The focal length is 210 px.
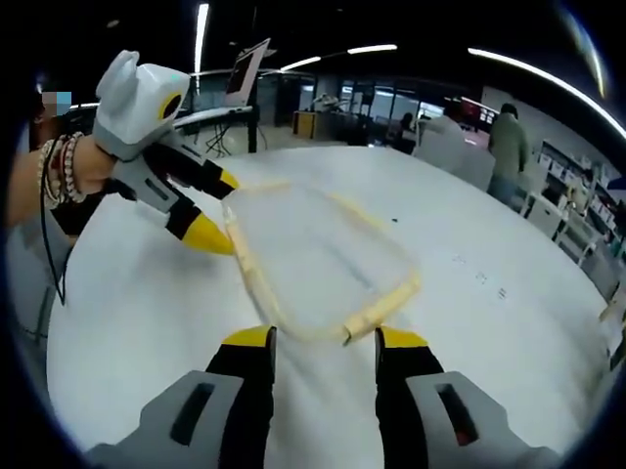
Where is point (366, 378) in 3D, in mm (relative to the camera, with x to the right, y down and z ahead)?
(34, 108, 130)

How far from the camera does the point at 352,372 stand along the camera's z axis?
0.439ft

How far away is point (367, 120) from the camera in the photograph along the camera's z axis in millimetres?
4396

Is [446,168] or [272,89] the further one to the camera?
[272,89]

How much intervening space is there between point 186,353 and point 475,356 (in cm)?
26.4

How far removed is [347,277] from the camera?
0.683 feet

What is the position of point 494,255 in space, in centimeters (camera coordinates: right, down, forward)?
(31.2, 3.1, 27.7)

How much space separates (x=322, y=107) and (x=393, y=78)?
2030 millimetres

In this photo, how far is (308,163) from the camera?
0.54 metres

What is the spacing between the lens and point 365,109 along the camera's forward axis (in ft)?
14.33

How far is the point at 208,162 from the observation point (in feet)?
0.62

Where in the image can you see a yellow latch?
(377, 311)

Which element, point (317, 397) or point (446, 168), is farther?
point (446, 168)

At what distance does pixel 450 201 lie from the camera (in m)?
0.45

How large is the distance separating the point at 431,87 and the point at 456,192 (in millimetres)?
4968

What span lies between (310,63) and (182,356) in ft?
20.40

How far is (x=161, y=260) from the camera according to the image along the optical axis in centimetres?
20.1

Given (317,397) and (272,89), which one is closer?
(317,397)
